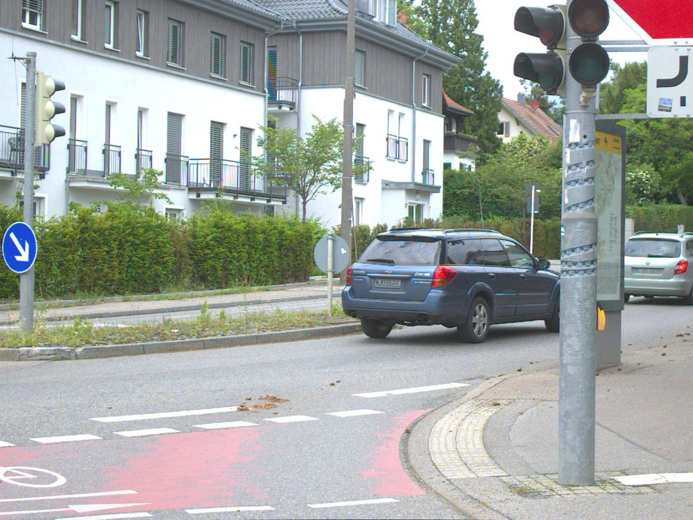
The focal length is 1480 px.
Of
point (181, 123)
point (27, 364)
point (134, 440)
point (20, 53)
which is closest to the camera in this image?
point (134, 440)

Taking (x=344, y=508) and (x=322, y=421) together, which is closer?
(x=344, y=508)

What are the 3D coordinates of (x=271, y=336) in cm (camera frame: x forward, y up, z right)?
(1931, -99, -98)

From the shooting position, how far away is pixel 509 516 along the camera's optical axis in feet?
26.7

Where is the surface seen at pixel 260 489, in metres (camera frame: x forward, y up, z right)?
(8.89, -1.36, -0.51)

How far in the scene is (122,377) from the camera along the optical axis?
49.8ft

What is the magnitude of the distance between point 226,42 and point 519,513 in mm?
43981

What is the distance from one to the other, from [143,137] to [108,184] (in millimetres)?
3402

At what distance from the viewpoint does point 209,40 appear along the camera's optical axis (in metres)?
49.3

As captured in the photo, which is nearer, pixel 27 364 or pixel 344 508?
pixel 344 508

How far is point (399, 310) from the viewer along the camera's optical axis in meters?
18.8

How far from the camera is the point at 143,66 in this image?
45545mm

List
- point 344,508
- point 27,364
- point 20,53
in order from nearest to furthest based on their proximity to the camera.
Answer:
point 344,508
point 27,364
point 20,53

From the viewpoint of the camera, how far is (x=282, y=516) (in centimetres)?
817

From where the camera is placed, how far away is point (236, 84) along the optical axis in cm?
5086

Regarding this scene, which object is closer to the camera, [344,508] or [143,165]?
[344,508]

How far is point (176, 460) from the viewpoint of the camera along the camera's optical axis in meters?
10.00

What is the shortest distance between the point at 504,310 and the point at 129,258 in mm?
15164

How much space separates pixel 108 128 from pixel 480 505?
3663 centimetres

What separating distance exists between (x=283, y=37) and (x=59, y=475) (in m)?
51.9

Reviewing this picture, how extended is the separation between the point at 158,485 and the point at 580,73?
3577 millimetres

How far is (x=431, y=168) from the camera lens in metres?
66.8

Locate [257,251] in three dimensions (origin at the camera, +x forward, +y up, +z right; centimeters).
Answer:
(3765, 22, -227)
